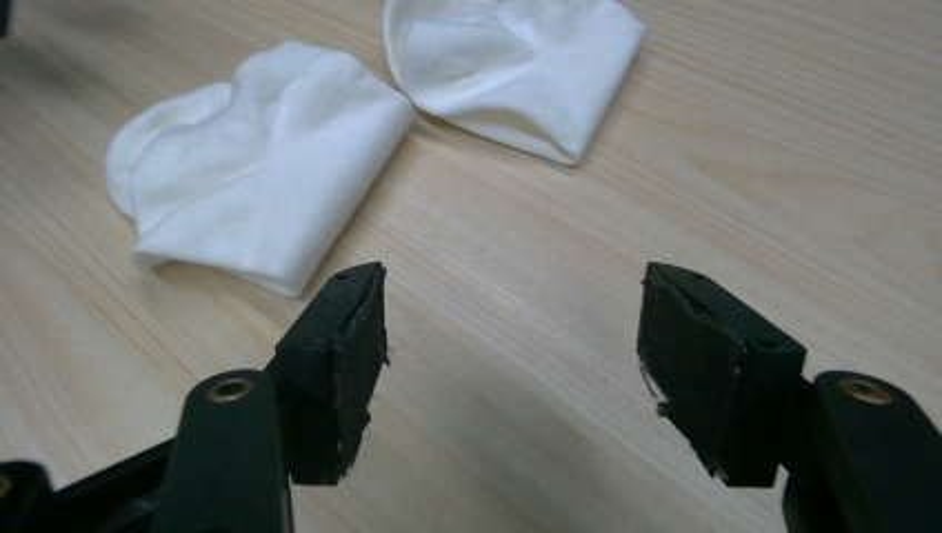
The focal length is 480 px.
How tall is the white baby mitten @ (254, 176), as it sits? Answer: 3.0 cm.
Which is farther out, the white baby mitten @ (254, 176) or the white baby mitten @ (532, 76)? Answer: The white baby mitten @ (532, 76).
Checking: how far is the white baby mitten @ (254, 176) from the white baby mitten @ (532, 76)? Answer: 10.5 cm.
